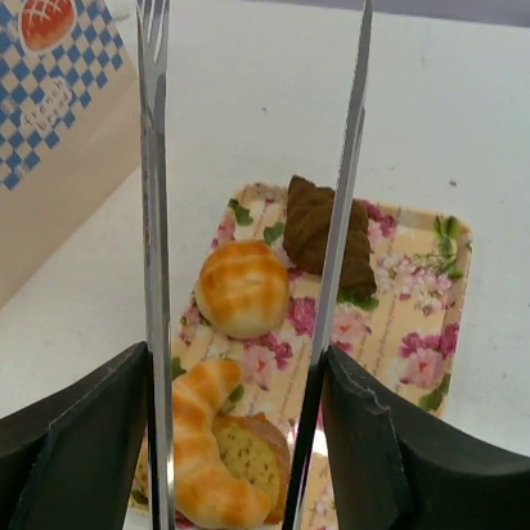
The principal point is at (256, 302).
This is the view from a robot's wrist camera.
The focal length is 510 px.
Find the displacement vector from the gripper fingertips to the croissant-like roll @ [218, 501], in centimetres, with components along the camera axes, x right, y down, z forward.
-1.8, 10.7, 16.2

Relative to the point where the closed fingertips meet, find the position of the round bun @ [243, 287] along the camera axes x right, y down, z forward. Give the answer in centimetres.
-0.3, -2.8, 23.1

